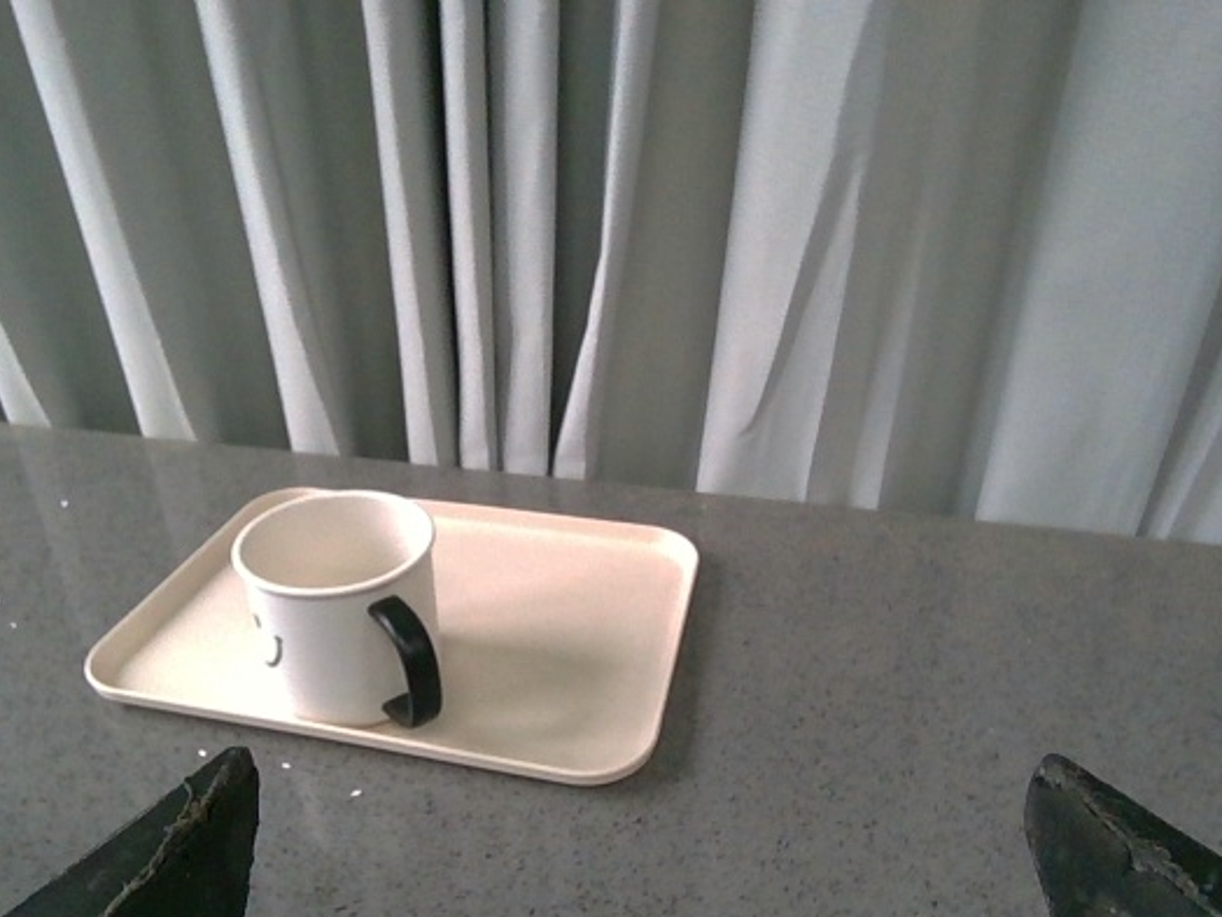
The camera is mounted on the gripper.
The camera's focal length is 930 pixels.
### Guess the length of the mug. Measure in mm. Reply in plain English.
End to end, the mug spans about 117 mm.

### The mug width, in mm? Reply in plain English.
The mug is approximately 82 mm in width.

